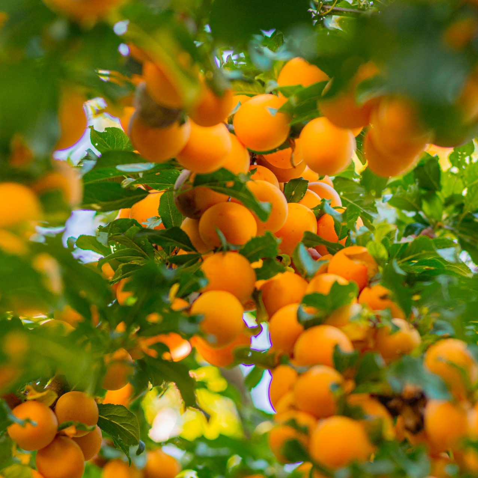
* **the green leaf located at column 110, row 196 z-depth:** 494 millimeters
